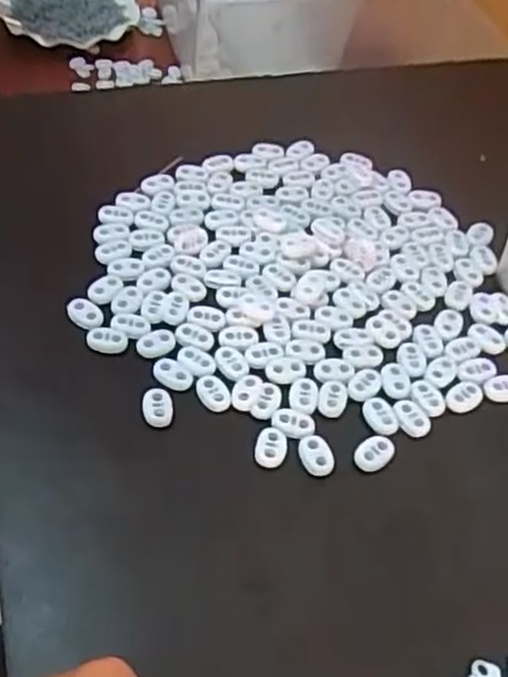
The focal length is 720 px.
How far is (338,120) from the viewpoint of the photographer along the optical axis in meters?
0.663

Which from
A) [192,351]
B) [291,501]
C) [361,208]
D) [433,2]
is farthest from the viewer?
[433,2]

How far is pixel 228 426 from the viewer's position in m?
0.378

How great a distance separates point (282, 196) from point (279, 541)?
0.236 m

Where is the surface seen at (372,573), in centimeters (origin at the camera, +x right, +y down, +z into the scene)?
(6.1, 12.2, 37.0)

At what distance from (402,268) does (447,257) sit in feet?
0.111

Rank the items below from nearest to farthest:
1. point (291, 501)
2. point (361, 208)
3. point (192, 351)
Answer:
point (291, 501)
point (192, 351)
point (361, 208)

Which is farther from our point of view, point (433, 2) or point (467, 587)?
point (433, 2)

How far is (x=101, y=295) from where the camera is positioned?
1.369 feet

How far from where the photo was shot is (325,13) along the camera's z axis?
0.859 m

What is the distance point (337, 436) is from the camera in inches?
14.98

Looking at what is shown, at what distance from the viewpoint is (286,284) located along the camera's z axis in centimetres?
44.6

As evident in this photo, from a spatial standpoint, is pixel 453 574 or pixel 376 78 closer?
pixel 453 574

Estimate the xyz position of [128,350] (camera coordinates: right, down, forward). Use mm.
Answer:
(-71, 7, 400)

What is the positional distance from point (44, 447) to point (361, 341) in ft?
0.617

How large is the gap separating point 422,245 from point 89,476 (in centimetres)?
26.3

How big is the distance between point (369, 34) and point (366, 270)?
580 mm

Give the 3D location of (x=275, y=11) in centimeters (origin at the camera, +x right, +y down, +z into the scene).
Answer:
(1.9, -35.5, 84.7)

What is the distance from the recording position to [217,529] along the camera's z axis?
36.9 cm

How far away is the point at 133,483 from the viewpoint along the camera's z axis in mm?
360

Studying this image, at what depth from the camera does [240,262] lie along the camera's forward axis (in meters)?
0.452

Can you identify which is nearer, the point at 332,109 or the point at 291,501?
the point at 291,501

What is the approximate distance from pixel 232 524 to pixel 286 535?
2.9cm
